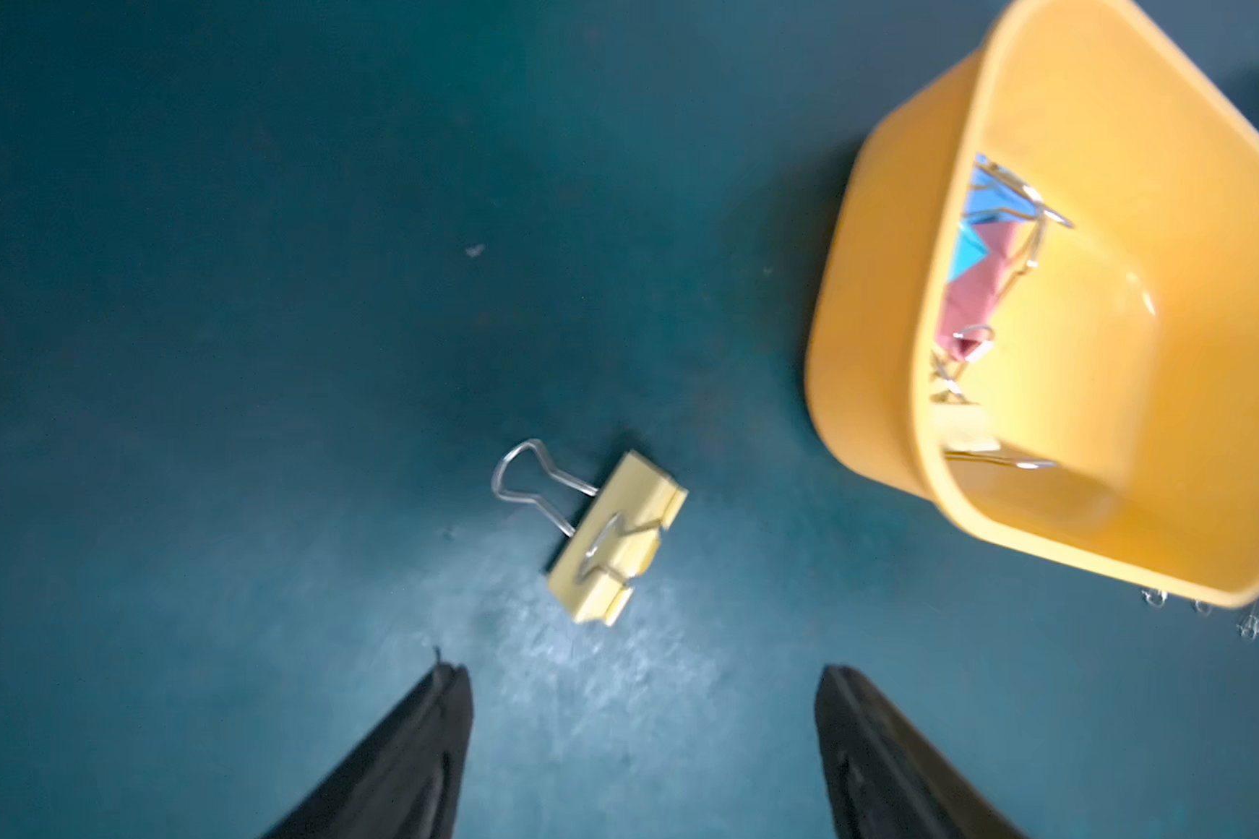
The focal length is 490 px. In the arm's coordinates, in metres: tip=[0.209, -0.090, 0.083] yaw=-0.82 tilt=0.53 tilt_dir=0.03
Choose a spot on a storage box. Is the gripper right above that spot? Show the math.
Storage box: pixel (897, 339)
Where the gripper would land: (570, 568)
Error right in the picture ≈ 0.084 m
Error up in the picture ≈ 0.068 m
Picture right, in the arm's axes = (cos(yaw), sin(yaw)) = (cos(-0.82), sin(-0.82)) = (0.682, -0.731)
Picture up, in the arm's axes = (-sin(yaw), cos(yaw)) = (0.731, 0.682)
Move = error right · picture right + error up · picture up = 0.084 · (0.682, -0.731) + 0.068 · (0.731, 0.682) = (0.107, -0.015) m
New position = tip + move = (0.209, -0.090) + (0.107, -0.015) = (0.316, -0.105) m
Distance to move = √(0.107² + (-0.015)²) = 0.108 m
Lined up (within 0.02 m)? 0.108 ≥ 0.02, so no
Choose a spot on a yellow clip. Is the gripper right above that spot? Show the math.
Yellow clip: pixel (620, 538)
Where the gripper would land: (570, 568)
Error right in the picture ≈ 0.016 m
Error up in the picture ≈ 0.010 m
Picture right, in the arm's axes = (cos(yaw), sin(yaw)) = (cos(-0.82), sin(-0.82)) = (0.682, -0.731)
Picture up, in the arm's axes = (-sin(yaw), cos(yaw)) = (0.731, 0.682)
Move = error right · picture right + error up · picture up = 0.016 · (0.682, -0.731) + 0.010 · (0.731, 0.682) = (0.018, -0.005) m
New position = tip + move = (0.209, -0.090) + (0.018, -0.005) = (0.227, -0.095) m
Distance to move = √(0.018² + (-0.005)²) = 0.019 m
Lined up (within 0.02 m)? 0.019 < 0.02, so yes
